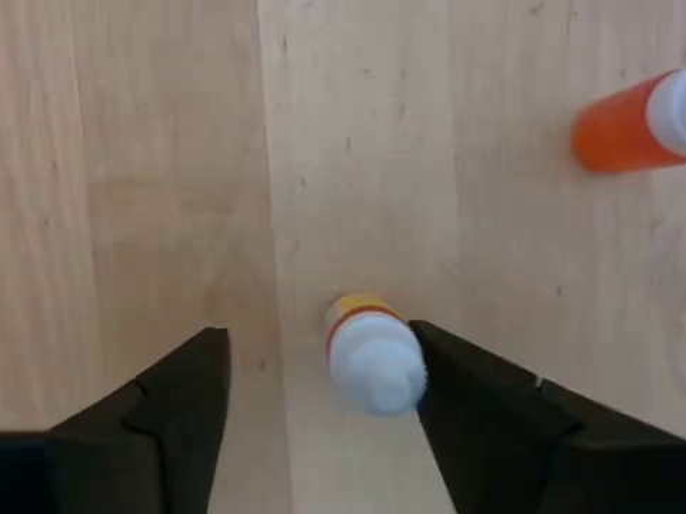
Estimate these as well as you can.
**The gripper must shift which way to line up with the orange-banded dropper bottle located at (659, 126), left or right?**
My answer: right.

